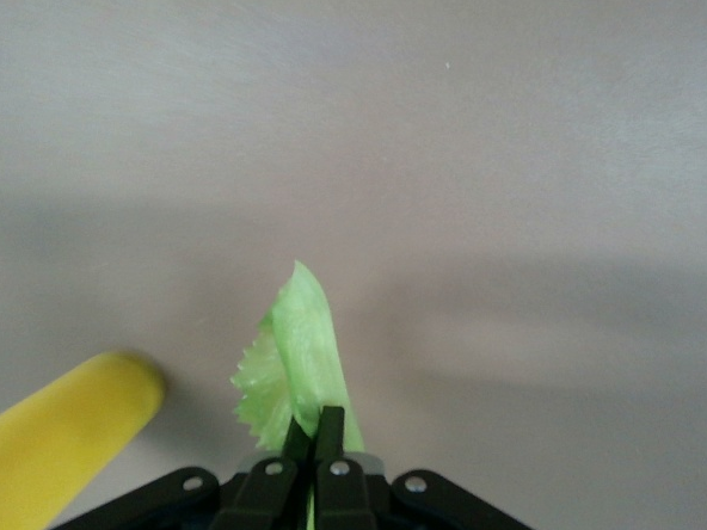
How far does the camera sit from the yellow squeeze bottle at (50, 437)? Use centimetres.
~18.3 centimetres
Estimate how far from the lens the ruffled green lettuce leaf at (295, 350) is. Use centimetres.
~15.0 centimetres
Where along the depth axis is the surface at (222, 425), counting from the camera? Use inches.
~10.3 inches
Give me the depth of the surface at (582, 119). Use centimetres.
~21.3 centimetres
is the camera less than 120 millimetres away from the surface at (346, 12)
no
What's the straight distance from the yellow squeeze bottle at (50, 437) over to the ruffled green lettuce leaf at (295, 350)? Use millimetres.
~116 millimetres
